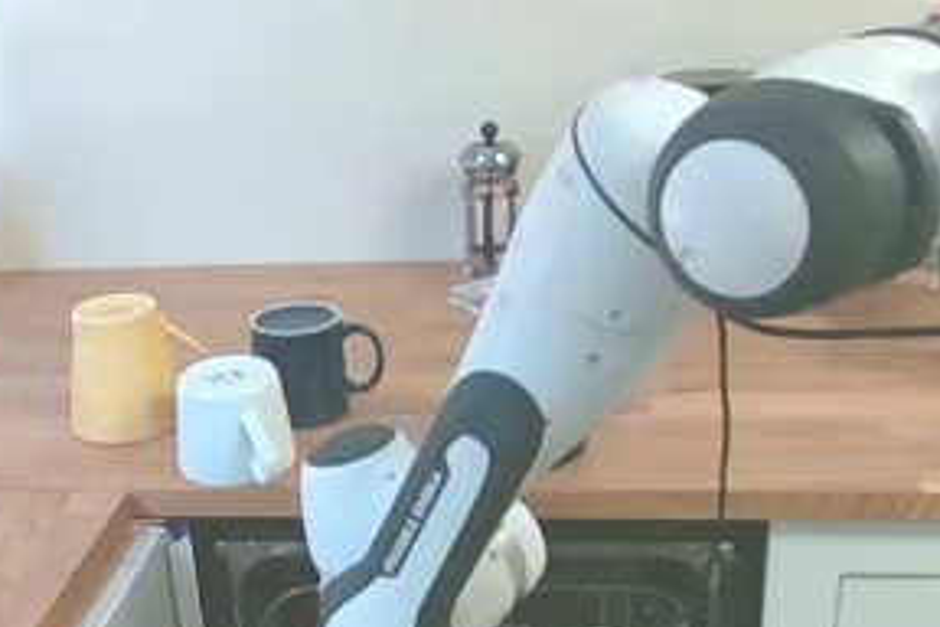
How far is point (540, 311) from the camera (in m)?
0.713
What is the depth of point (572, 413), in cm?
72.4
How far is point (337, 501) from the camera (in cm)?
90.2
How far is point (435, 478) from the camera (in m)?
0.752
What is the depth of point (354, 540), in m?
0.911
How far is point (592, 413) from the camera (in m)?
0.733
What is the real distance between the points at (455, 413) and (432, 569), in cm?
10.3
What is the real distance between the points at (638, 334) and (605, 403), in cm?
4.8
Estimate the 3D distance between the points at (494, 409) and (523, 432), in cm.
2.1
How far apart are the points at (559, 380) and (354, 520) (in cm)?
23.8
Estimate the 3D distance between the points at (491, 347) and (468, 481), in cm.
7.8
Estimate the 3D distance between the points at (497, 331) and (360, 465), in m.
0.198
